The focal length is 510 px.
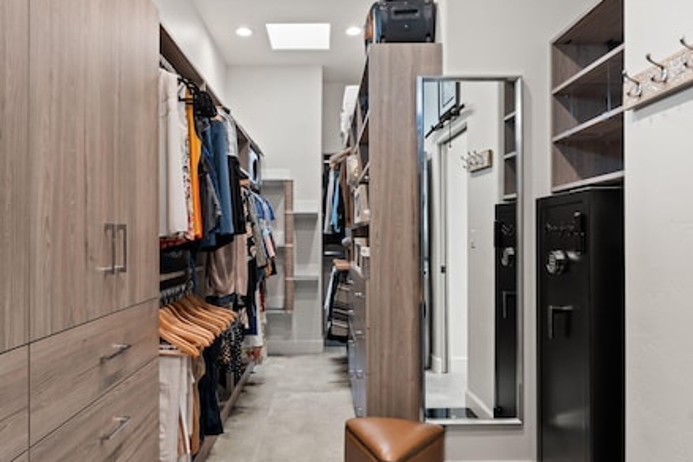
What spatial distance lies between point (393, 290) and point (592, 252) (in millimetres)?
914

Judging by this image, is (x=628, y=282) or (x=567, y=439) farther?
(x=567, y=439)

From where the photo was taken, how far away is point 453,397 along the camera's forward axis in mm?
2578

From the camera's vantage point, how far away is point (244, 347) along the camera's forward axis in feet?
12.8

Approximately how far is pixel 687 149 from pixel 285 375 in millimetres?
3735

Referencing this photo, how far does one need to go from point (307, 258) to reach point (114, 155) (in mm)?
4032

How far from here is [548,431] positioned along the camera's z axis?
7.76 ft

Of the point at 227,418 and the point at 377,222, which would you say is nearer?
the point at 377,222

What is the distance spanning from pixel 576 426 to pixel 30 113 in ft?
7.07

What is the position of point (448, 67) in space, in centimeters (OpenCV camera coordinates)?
(50, -81, 259)

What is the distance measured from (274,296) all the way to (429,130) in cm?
322

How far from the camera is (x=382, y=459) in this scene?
1.94m

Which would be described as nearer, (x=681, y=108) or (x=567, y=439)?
(x=681, y=108)

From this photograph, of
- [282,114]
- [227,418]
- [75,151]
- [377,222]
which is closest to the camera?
[75,151]

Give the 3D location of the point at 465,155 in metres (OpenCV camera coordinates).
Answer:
(0.60, -0.38, 2.63)

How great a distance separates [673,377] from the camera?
1.57 metres

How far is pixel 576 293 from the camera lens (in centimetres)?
211

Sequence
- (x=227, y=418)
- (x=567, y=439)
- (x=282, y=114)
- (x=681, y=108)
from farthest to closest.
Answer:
(x=282, y=114)
(x=227, y=418)
(x=567, y=439)
(x=681, y=108)

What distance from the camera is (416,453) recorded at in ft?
6.70

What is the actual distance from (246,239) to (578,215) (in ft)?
6.59

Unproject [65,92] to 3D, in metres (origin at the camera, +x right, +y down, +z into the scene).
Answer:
(-0.68, -0.34, 1.21)

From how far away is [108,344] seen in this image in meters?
1.43

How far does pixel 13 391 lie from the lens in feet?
3.22
